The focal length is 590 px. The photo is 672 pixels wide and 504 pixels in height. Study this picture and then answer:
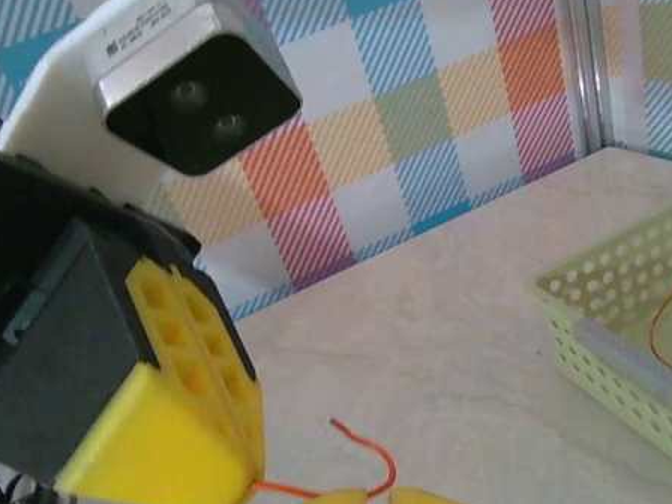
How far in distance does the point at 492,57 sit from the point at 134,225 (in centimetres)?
66.5

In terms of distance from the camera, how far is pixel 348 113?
70.6 centimetres

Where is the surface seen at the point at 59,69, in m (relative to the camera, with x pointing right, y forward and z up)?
(-0.067, 0.151, 0.044)

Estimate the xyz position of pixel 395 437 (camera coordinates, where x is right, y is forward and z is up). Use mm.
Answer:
(44, 430, -138)

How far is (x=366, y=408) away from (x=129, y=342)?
0.363 m

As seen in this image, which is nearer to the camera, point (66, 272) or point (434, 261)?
point (66, 272)

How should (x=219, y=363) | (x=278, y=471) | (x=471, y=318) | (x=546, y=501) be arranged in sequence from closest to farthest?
1. (x=219, y=363)
2. (x=546, y=501)
3. (x=278, y=471)
4. (x=471, y=318)

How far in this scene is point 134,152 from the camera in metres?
0.176

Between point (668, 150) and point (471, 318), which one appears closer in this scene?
point (471, 318)

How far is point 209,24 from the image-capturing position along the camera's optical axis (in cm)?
13.6

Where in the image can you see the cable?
(392, 471)

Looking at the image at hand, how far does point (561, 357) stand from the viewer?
1.352 ft

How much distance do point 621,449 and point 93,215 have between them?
0.338m

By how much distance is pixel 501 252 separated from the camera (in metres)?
0.612

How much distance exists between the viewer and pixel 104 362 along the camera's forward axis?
129mm

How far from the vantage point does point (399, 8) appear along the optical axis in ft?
2.247

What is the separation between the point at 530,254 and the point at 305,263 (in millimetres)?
285

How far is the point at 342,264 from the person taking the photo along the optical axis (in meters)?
0.768
